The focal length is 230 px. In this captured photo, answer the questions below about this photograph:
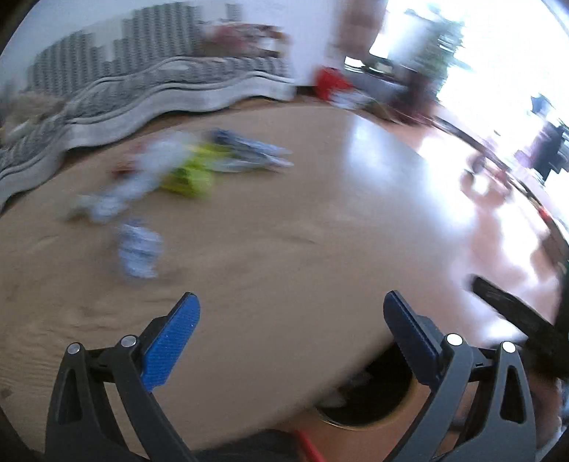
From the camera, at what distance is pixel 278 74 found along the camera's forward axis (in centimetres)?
94.1

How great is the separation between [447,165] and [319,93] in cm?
145.1

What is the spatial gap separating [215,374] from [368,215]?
0.273 metres

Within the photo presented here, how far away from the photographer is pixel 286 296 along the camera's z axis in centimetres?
21.8

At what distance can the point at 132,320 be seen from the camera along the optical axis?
0.176 m

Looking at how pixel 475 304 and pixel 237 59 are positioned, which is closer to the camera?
pixel 475 304

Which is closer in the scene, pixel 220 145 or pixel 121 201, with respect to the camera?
pixel 121 201

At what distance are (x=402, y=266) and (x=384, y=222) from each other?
0.073 meters

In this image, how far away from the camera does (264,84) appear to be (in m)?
0.934

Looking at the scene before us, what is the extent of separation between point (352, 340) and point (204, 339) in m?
0.139

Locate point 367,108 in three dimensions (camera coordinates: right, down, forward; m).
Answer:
(0.867, -1.286, 2.011)

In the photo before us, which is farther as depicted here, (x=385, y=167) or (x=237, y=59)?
(x=237, y=59)

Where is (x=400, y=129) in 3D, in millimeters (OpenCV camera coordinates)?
(1114, -979, 1819)

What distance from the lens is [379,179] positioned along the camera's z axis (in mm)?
370

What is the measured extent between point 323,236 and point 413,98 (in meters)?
2.550

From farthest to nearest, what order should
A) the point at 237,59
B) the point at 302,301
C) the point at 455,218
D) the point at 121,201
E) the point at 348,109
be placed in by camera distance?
the point at 348,109 → the point at 237,59 → the point at 455,218 → the point at 121,201 → the point at 302,301

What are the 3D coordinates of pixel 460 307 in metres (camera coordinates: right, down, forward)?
(0.233, 0.102, 0.219)

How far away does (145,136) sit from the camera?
396 mm

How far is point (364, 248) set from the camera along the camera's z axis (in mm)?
266

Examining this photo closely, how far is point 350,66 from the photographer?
6.770 ft

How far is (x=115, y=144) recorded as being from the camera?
0.664 metres

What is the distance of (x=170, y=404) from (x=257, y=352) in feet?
0.320

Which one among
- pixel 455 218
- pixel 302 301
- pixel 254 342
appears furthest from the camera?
pixel 455 218
